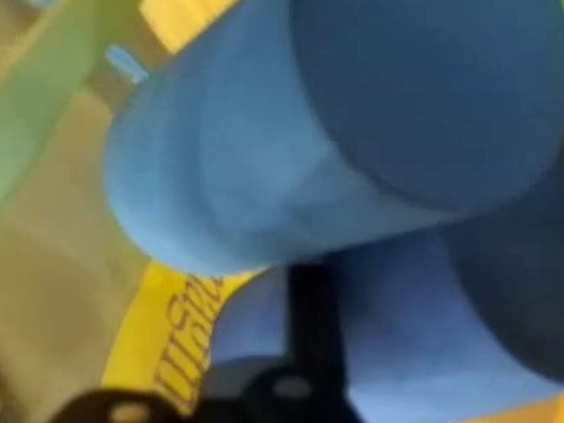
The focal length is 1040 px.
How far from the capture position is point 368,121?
5.06 inches

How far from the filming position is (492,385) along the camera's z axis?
15.5 cm

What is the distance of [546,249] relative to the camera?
16.2 cm

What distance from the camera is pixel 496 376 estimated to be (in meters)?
0.15

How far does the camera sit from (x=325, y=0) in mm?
129

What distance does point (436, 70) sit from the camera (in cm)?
13.1

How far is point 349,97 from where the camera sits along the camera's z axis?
0.13 meters

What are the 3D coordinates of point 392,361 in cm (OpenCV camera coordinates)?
(1.7, 2.3, 16.0)

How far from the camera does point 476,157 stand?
131 millimetres

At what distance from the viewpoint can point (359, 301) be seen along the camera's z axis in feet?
0.54
